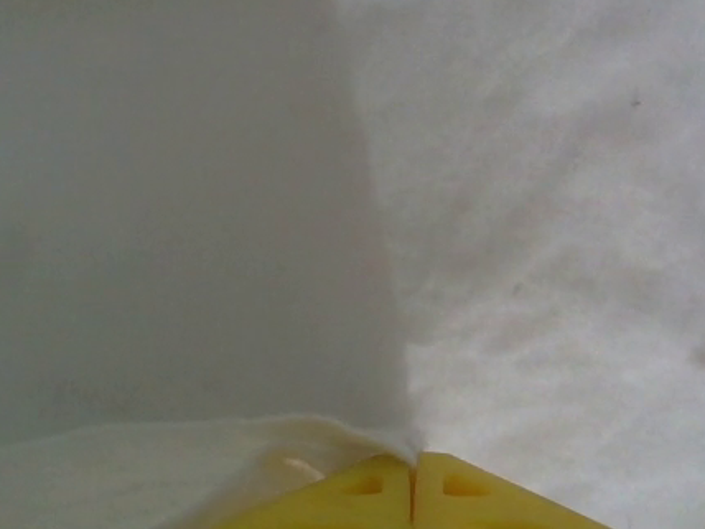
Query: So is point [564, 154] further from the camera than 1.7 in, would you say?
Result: Yes.
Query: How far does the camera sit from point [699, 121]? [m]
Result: 0.107 m.
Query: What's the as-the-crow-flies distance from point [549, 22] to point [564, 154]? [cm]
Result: 2.1 cm.
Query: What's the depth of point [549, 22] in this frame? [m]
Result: 0.094 m.
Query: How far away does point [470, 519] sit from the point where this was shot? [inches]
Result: 2.8 in.
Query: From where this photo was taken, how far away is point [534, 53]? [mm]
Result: 96 mm.
